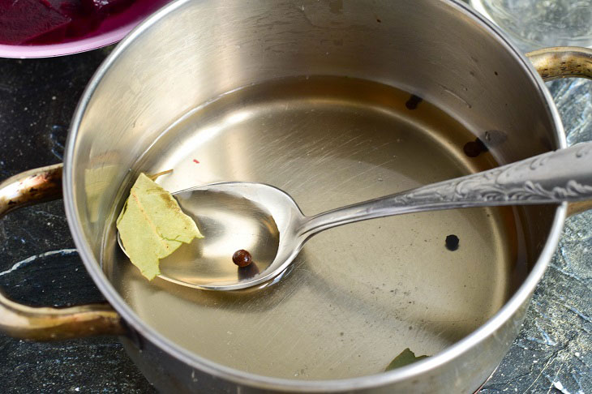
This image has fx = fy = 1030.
camera range to the spoon bowl seen at (233,233): 377 mm.
camera range to the submerged bay leaf seen at (152,225): 375 mm.
the submerged bay leaf seen at (152,225) width across: 28 mm.
the spoon bowl seen at (233,233) grasp width: 41 mm.
the submerged bay leaf seen at (152,225) distance from the spoon bowl seen at (233,233): 29 mm.
